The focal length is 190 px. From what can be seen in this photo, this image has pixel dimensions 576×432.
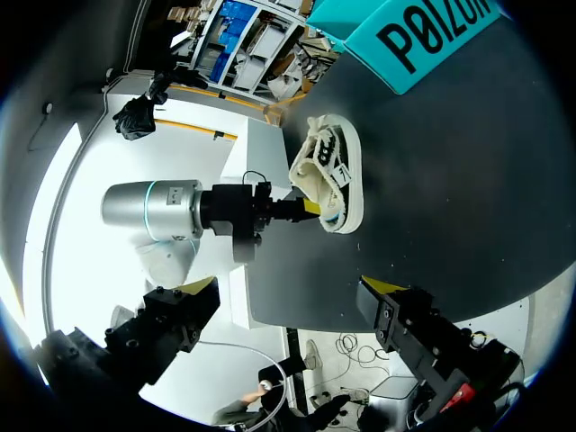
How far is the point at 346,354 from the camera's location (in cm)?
108.8

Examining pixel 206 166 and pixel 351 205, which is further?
pixel 206 166

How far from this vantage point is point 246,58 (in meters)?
1.565

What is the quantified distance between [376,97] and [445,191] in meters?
0.240

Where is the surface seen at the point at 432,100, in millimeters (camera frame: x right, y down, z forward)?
(234, -188, 204)

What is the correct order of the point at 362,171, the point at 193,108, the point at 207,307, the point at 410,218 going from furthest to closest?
the point at 193,108, the point at 362,171, the point at 410,218, the point at 207,307

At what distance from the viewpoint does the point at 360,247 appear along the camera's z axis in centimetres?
32.0

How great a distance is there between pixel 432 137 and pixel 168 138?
6.903 feet

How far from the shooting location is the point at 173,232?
0.239 meters

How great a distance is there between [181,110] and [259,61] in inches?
41.38

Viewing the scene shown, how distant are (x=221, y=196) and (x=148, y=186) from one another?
4.74 inches

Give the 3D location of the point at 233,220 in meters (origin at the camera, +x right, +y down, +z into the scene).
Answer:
(-0.079, 0.009, 0.258)

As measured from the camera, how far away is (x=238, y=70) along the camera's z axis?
64.65 inches

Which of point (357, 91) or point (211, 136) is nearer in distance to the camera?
point (357, 91)

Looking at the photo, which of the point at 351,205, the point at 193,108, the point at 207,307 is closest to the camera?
the point at 207,307

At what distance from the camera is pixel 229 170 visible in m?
0.834

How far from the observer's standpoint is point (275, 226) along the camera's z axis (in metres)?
0.608

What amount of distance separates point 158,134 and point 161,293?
2131 millimetres

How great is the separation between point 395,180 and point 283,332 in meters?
1.824

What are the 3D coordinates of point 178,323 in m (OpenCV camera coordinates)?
(-0.048, 0.047, 0.062)

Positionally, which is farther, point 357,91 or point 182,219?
point 357,91

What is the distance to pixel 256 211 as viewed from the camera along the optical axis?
27.7 cm

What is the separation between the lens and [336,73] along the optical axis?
0.428 m
